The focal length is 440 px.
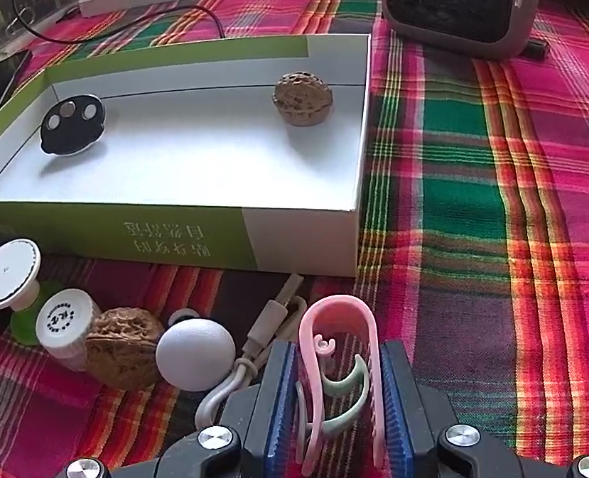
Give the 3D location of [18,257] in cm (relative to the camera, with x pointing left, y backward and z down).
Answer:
(11.0, -14.9, 0.7)

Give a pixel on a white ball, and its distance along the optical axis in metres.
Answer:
[195, 344], 0.128 metres

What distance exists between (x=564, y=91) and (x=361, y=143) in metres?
0.174

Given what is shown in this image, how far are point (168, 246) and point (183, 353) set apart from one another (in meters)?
0.051

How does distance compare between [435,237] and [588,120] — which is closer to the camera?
[435,237]

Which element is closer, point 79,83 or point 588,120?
point 588,120

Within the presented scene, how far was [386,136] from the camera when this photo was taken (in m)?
0.222

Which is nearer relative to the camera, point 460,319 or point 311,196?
point 460,319

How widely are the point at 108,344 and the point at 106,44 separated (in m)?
0.366

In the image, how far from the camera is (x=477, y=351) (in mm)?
136

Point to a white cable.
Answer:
(258, 336)

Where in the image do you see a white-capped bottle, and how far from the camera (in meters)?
(7, 265), 0.147 meters

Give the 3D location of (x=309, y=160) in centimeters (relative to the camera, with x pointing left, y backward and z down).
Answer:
(-0.7, -21.0, -3.8)

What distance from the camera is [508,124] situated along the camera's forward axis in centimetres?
21.9

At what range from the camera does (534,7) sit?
23.0 cm

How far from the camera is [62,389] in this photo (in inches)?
5.63

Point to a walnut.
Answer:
(304, 99)

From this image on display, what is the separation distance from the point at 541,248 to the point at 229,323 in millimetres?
129

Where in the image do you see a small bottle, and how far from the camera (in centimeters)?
(66, 318), 14.4 centimeters

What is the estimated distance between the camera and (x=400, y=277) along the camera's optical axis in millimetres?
160

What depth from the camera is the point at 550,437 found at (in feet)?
0.365

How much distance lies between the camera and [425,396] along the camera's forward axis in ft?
0.297
